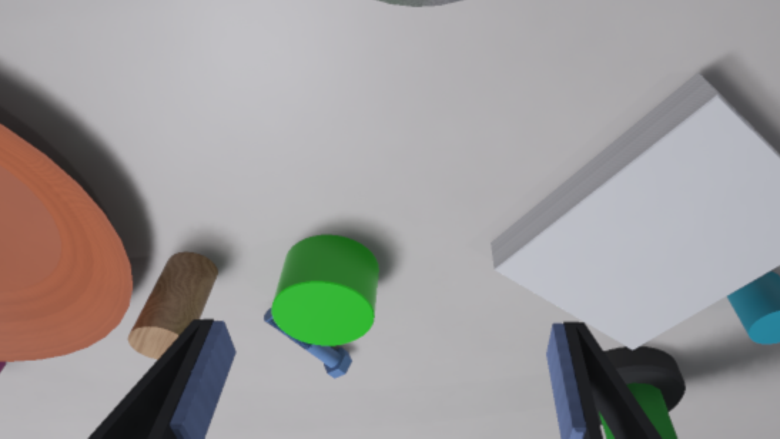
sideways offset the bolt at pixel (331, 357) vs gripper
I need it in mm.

About 73 millimeters left, I think.

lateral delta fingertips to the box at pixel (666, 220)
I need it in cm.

Roughly 13.4 centimeters right for the box at pixel (666, 220).

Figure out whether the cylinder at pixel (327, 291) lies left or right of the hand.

That's left.

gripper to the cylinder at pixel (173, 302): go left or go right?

It's left for the cylinder at pixel (173, 302).

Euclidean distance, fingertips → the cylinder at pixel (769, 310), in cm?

33.4 centimeters, roughly.

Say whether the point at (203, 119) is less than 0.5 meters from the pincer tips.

Yes

